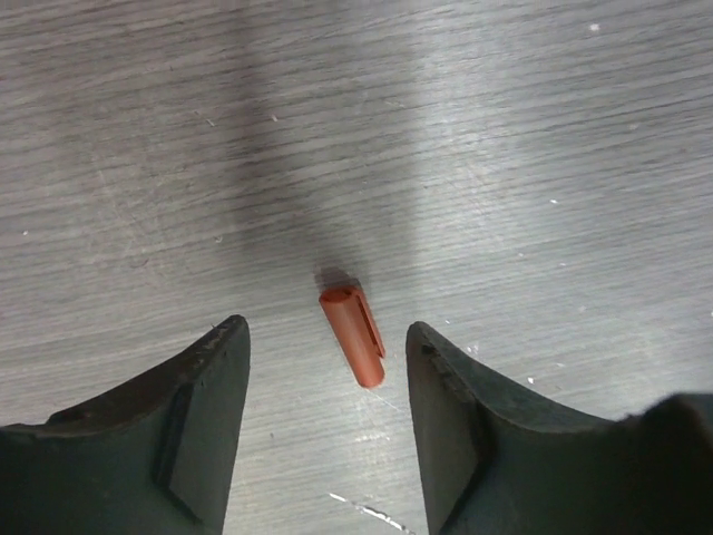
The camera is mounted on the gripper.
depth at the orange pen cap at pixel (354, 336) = 166 mm
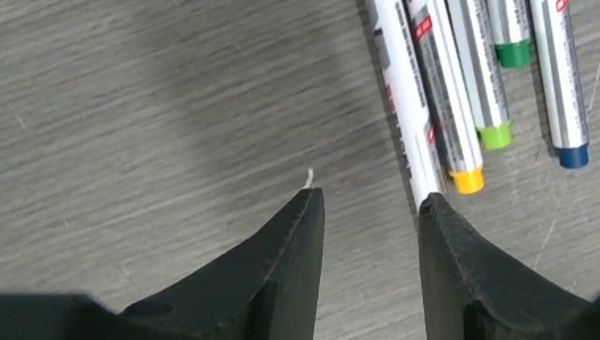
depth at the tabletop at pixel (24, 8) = 168 mm
